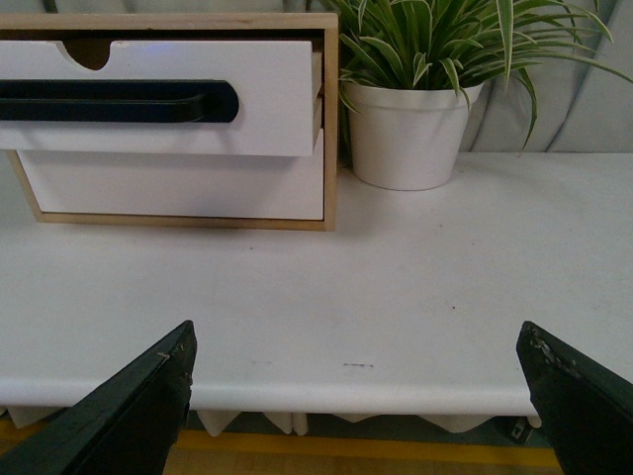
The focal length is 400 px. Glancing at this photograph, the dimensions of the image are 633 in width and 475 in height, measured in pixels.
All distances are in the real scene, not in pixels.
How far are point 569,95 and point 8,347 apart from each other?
0.741m

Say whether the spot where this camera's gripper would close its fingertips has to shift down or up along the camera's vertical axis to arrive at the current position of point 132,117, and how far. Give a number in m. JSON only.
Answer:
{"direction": "up", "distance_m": 0.109}

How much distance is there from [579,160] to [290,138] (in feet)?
1.805

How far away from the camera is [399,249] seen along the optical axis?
40.6 centimetres

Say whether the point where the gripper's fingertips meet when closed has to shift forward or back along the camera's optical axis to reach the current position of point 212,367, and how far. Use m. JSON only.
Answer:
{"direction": "forward", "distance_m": 0.176}

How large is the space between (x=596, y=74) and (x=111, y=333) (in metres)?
0.696

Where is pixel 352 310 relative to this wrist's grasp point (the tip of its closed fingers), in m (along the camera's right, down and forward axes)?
(0.022, 0.034, 0.227)

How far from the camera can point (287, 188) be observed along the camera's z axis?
1.361 feet

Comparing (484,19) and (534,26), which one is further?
(534,26)

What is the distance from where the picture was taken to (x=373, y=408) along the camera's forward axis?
0.258 m

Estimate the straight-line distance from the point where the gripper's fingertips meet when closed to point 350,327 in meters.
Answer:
0.215

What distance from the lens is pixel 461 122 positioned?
1.589ft

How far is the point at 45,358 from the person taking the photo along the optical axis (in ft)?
0.935

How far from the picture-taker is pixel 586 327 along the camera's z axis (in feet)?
1.017

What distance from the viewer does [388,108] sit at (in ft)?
1.503

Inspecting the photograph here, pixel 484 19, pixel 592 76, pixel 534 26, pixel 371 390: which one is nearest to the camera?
pixel 371 390

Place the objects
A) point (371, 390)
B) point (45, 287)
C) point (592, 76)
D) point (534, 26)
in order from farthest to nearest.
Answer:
point (592, 76)
point (534, 26)
point (45, 287)
point (371, 390)

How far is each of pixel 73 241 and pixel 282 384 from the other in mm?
299

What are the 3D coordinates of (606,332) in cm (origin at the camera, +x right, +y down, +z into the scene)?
(22.6, 7.1, 30.3)

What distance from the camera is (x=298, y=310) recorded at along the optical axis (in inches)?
12.90

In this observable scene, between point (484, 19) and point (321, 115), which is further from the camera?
point (484, 19)

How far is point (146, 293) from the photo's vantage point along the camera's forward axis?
34.8 centimetres

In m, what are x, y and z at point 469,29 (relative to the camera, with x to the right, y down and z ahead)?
(0.165, -0.231, 0.423)

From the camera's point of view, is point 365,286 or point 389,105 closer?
point 365,286

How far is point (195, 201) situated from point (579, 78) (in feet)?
1.861

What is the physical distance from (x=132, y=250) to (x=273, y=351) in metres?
0.208

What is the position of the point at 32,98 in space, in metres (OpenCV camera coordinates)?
(-0.215, -0.108, 0.294)
